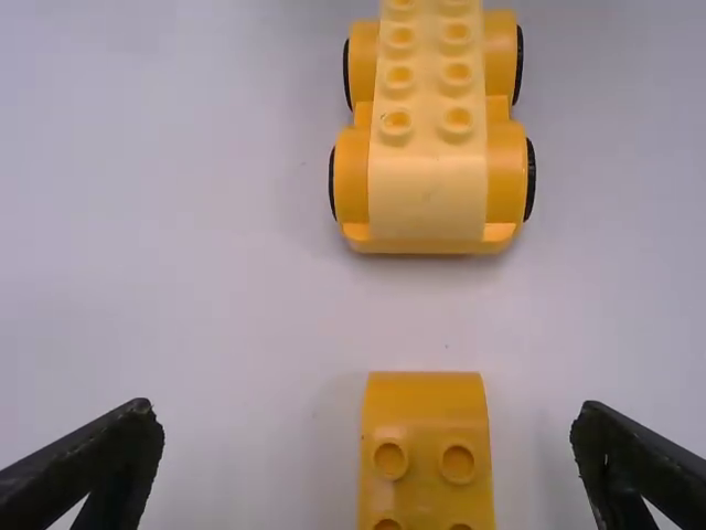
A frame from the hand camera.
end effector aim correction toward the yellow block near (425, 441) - right by 15mm and down by 10mm
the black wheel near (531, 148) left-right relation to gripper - right
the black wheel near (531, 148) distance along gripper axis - 58mm
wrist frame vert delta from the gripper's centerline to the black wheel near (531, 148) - up by 49mm
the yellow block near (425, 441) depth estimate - 104mm
